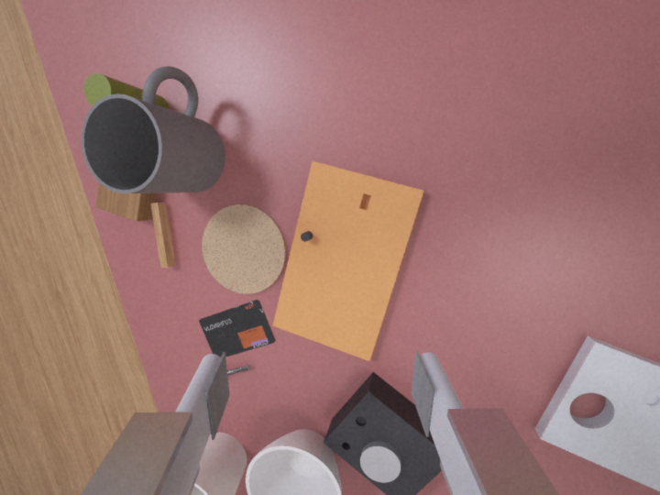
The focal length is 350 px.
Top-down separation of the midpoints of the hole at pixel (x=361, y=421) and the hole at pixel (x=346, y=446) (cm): 3.4
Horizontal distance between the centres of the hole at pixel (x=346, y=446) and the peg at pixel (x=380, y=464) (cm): 3.6
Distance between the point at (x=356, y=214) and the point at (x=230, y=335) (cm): 21.1
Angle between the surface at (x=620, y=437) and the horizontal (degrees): 0
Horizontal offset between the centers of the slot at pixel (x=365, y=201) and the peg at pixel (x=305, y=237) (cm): 6.7
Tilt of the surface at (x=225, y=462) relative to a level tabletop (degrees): 81
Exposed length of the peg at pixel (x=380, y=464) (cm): 0.7
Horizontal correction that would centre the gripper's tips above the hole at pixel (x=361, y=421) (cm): 14.5
